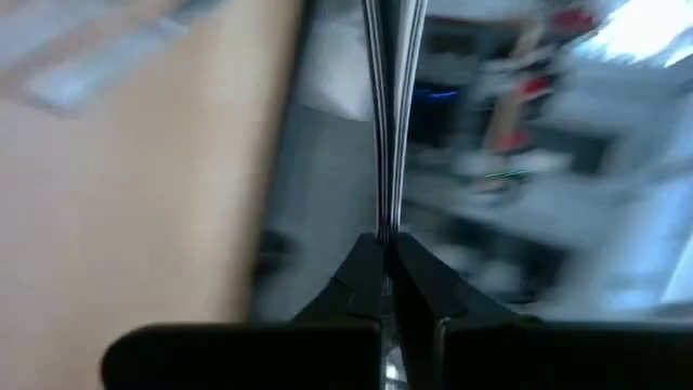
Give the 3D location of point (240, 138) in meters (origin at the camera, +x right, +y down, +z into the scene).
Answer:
(-0.107, -0.058, 0.363)

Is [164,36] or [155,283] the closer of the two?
[164,36]

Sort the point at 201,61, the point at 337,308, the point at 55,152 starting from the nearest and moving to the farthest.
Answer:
the point at 337,308 < the point at 55,152 < the point at 201,61

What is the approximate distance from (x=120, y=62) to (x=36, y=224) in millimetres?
123

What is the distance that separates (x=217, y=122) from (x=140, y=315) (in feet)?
0.62

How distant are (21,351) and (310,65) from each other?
365mm

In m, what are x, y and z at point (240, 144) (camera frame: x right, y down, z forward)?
(-0.108, -0.052, 0.365)

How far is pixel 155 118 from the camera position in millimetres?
279

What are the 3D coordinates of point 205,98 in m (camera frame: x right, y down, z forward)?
(-0.125, -0.086, 0.314)

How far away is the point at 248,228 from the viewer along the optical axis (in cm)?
41.0

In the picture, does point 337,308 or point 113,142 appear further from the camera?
point 113,142

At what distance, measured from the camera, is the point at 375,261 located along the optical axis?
83mm

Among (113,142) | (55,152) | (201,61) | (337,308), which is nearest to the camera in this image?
(337,308)

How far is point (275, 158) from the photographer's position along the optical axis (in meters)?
0.42

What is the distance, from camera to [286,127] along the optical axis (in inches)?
16.31

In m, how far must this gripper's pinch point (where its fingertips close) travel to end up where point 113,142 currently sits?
0.24

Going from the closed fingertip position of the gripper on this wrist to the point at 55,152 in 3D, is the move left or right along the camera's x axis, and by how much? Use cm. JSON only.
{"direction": "left", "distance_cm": 19.9}

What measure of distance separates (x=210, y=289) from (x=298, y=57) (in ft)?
0.91

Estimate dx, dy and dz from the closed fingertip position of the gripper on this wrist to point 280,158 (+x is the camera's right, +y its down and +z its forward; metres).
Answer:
(-0.086, -0.061, 0.309)

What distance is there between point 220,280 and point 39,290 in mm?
170

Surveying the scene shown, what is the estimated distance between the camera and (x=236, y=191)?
0.38 m

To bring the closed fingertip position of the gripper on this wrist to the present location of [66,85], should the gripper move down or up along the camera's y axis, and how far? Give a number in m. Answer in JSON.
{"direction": "up", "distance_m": 0.088}

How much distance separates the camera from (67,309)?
25.8 cm

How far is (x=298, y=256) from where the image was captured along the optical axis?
0.49 meters

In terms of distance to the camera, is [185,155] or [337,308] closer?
[337,308]

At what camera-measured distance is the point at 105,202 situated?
0.862 ft

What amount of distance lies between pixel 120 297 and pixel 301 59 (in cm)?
30.3
